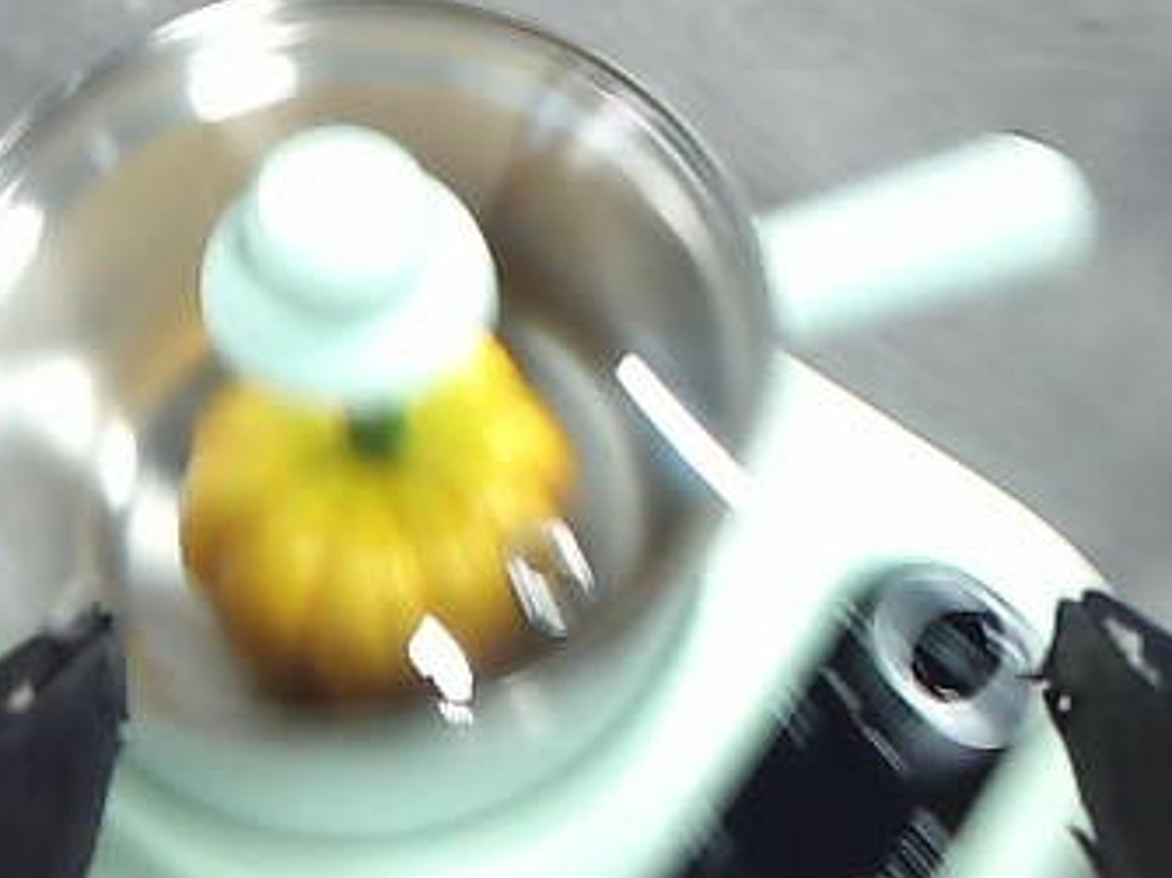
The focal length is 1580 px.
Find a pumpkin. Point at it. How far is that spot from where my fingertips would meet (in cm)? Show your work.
Where the fingertips would meet: at (605, 648), depth: about 12.3 cm
Pumpkin: at (337, 529), depth: about 27.6 cm
Ahead = object depth - fingertip depth = 27.6 - 12.3 = 15.3 cm
Right of the fingertips: about -4.5 cm
Down from the fingertips: about 1.6 cm
Distance = sqrt(ahead^2 + right^2 + down^2) = sqrt(15.3^2 + (-4.5)^2 + 1.6^2) = 16.0 cm
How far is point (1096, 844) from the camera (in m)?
0.113
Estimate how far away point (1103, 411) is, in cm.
45.5
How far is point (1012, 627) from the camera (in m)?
0.345
